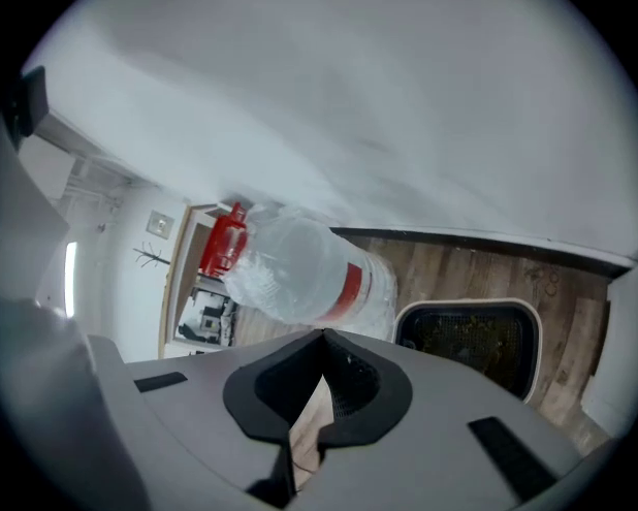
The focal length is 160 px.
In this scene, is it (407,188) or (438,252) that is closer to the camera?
(407,188)

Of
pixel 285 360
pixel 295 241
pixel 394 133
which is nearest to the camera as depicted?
pixel 285 360

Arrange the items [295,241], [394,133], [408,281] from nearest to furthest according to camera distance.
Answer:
[394,133]
[295,241]
[408,281]

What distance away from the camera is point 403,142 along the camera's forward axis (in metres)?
0.178

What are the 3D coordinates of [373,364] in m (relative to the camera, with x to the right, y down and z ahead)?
(0.026, 0.054, 0.065)

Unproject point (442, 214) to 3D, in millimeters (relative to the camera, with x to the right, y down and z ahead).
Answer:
(270, -90, 283)

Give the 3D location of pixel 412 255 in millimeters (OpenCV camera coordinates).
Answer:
(303, 1, 463)

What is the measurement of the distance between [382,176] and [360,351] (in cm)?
30.3

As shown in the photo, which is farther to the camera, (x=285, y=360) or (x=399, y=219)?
(x=399, y=219)

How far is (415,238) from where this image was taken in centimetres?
44.3

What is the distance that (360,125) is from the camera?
0.180 meters

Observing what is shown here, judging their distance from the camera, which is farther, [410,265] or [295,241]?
[410,265]

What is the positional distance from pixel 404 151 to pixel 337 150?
4.70 inches

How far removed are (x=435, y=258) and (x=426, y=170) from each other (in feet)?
0.969

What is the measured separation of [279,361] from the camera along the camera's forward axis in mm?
70

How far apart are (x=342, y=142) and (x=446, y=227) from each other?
0.310 meters

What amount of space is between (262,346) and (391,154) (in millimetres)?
290

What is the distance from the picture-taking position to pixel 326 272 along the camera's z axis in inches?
12.81

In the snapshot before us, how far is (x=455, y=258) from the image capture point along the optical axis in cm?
34.8

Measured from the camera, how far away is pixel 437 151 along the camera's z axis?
0.525ft

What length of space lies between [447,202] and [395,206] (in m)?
0.127

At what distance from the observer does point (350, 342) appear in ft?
0.288

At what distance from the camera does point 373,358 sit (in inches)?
2.74
